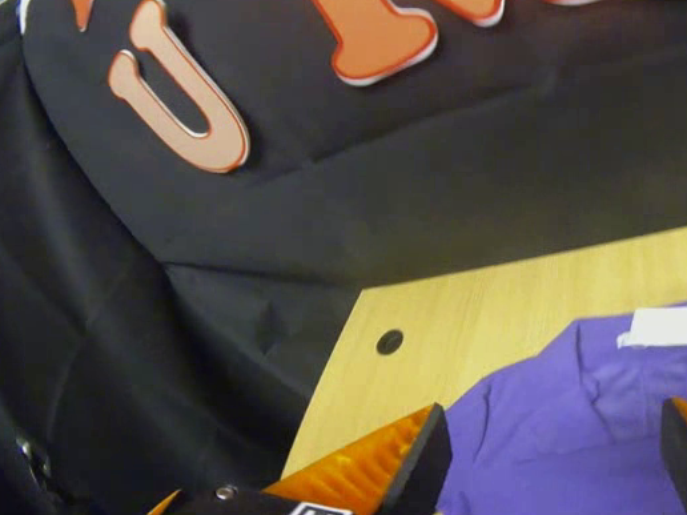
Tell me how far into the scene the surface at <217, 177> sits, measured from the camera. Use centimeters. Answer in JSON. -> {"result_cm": 64.6}
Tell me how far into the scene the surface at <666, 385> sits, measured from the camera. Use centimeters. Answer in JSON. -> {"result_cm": 32.4}
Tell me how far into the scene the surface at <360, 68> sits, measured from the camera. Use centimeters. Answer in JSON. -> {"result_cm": 39.5}
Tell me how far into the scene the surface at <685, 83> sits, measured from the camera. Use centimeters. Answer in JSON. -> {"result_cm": 26.6}
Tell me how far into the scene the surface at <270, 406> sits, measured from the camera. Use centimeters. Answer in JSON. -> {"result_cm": 95.2}
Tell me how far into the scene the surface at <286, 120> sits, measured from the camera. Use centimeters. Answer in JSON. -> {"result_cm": 49.8}
